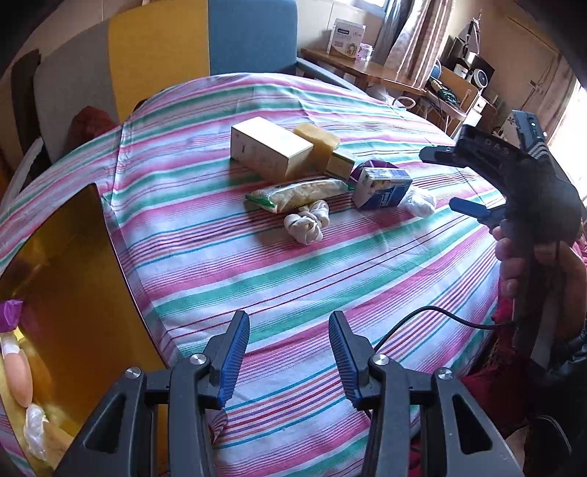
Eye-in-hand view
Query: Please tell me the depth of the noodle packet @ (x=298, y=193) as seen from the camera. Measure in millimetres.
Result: Depth: 227mm.
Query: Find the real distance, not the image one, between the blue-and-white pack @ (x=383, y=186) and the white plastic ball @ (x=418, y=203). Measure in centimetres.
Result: About 6.8cm apart.
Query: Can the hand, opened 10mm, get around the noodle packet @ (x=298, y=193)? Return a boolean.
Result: False
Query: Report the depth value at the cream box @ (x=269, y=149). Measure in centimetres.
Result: Looks like 23.8cm.
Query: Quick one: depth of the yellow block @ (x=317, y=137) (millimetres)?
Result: That's 259mm.
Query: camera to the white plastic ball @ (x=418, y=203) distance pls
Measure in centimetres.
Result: About 26.4cm.
